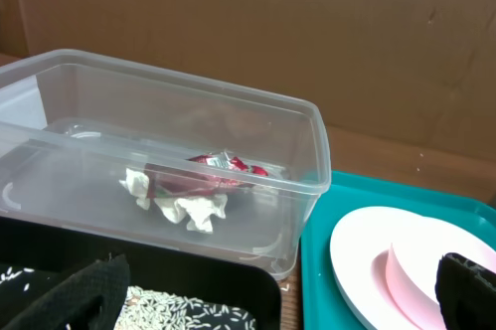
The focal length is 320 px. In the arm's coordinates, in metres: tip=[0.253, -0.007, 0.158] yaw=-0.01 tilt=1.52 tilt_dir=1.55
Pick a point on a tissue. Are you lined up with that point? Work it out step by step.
Tissue: pixel (180, 203)
Spot straight below the gripper: below the picture
Offset right in the picture ≈ -0.068 m
Offset up in the picture ≈ 0.171 m
Picture right, in the arm's axes = (cos(yaw), sin(yaw)) = (cos(-0.01), sin(-0.01)) = (1.000, -0.010)
Picture up, in the arm's axes = (-sin(yaw), cos(yaw)) = (0.010, 1.000)
Move = offset right * picture right + offset up * picture up = -0.068 * (1.000, -0.010) + 0.171 * (0.010, 1.000) = (-0.066, 0.172) m
Target = tip + move = (0.253, -0.007) + (-0.066, 0.172) = (0.187, 0.165) m
Length of the move = sqrt((-0.066)^2 + 0.172^2) = 0.184 m
Lined up (within 0.02 m)? 0.184 >= 0.02, so no
